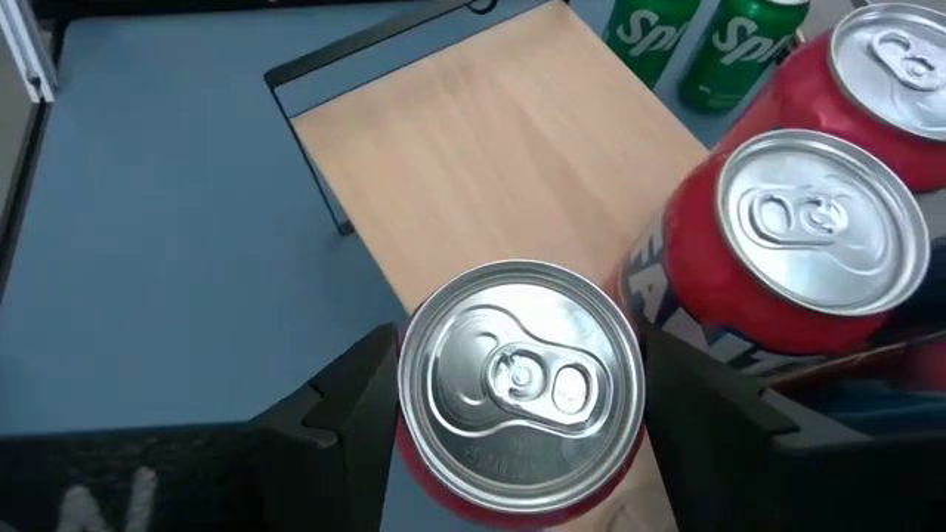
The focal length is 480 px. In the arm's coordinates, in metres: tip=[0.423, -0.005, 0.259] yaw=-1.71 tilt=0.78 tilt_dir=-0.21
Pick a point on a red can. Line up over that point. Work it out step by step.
Red can: pixel (521, 376)
Going straight down, the gripper lands at: (523, 348)
Error right in the image ≈ -0.003 m
Error up in the image ≈ -0.008 m
Image right, in the arm's axes = (cos(yaw), sin(yaw)) = (cos(-1.71), sin(-1.71)) = (-0.139, -0.990)
Image up, in the arm's axes = (-sin(yaw), cos(yaw)) = (0.990, -0.139)
Move = error right × image right + error up × image up = -0.003 × (-0.139, -0.990) + (-0.008) × (0.990, -0.139) = (-0.008, 0.004) m
New position = tip + move = (0.423, -0.005) + (-0.008, 0.004) = (0.415, -0.001) m
Distance to move = √((-0.008)² + 0.004²) = 0.009 m
Lined up to begin with (within 0.02 m)? 0.009 < 0.02, so yes
